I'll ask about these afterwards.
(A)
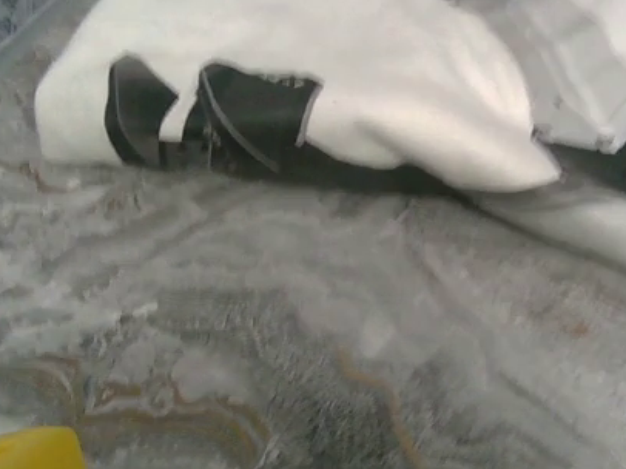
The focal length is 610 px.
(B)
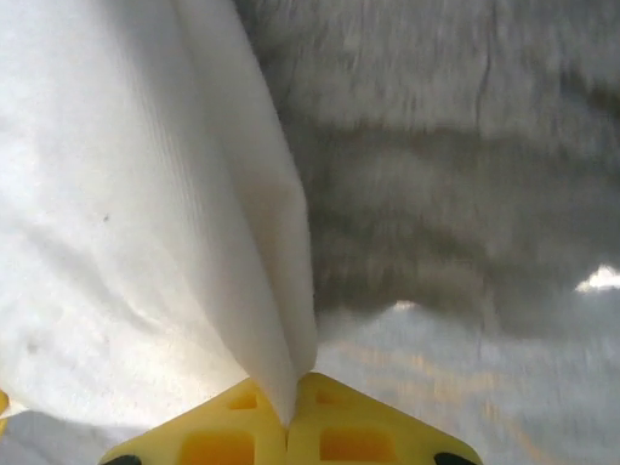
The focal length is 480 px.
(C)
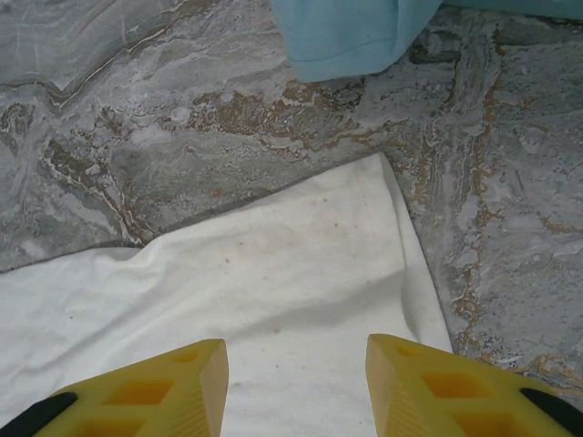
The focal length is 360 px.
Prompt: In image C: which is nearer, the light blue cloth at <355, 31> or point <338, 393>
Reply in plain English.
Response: The light blue cloth at <355, 31> is in front.

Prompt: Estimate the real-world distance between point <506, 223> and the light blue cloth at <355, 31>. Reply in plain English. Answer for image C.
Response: It's about 11 cm.

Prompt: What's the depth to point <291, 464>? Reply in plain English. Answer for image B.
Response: The camera is 6 cm from point <291, 464>.

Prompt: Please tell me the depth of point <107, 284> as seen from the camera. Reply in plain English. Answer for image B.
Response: Approximately 14 cm.

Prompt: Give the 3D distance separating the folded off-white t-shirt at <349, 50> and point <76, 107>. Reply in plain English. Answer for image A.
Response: Around 10 cm, point to point.

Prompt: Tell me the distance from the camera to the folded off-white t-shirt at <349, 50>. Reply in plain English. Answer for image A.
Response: I'd estimate 21 cm.

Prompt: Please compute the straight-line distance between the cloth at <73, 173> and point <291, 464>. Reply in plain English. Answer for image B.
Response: I'd say 10 cm.

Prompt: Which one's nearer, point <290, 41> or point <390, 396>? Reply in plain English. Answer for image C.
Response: I'd say point <390, 396>.

